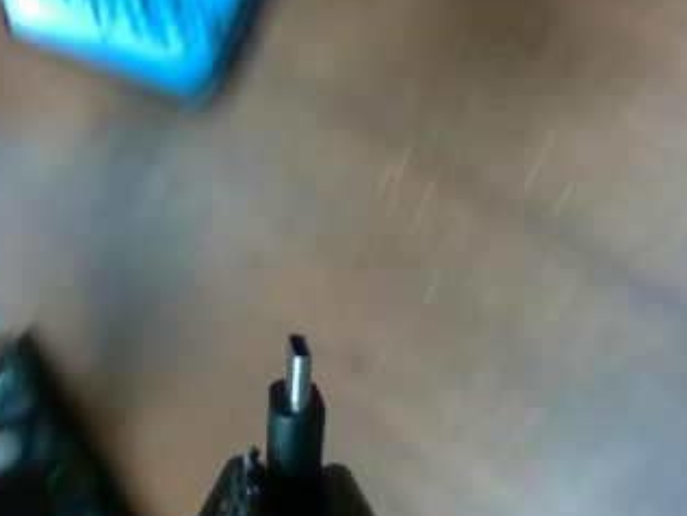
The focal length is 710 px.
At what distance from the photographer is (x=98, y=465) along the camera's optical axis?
0.45m

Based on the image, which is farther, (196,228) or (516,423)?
(196,228)

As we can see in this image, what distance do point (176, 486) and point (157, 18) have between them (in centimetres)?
32.1

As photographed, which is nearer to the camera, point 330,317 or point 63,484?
point 330,317

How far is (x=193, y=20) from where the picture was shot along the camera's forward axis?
114 mm

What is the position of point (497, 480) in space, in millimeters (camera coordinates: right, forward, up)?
(52, 242, -75)

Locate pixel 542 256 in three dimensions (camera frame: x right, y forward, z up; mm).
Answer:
(62, 224, 1)

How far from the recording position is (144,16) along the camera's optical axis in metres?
0.12

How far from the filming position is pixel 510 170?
0.753ft

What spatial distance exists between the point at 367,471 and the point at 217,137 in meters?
0.17

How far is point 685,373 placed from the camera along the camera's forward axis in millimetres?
197

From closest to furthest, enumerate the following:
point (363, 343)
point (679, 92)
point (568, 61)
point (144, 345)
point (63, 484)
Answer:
point (679, 92) → point (568, 61) → point (363, 343) → point (144, 345) → point (63, 484)

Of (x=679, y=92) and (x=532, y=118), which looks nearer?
(x=679, y=92)

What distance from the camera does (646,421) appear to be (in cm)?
20.5

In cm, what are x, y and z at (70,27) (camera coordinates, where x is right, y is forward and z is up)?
(-5.3, 13.3, 4.5)

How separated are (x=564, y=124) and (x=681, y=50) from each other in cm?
3.7

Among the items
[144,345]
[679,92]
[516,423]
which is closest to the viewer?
[679,92]

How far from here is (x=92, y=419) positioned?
45.4cm

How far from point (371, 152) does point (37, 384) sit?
1.166ft

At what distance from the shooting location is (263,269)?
12.64 inches

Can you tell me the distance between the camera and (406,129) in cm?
25.8

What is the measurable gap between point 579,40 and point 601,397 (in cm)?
10.7
